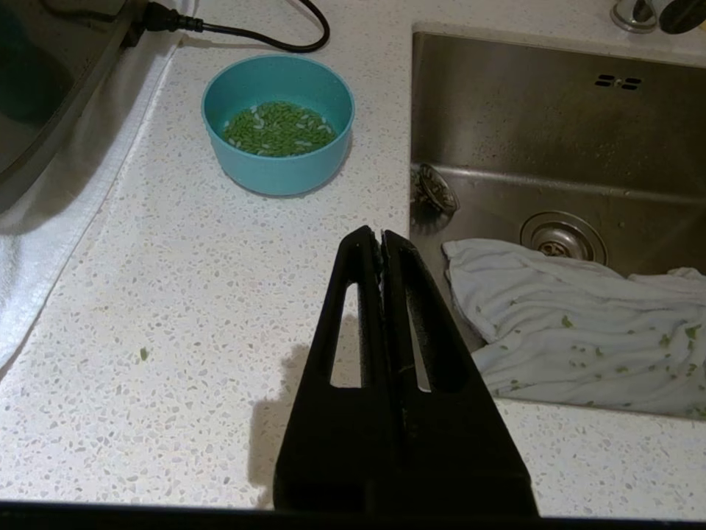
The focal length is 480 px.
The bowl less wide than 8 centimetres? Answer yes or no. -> no
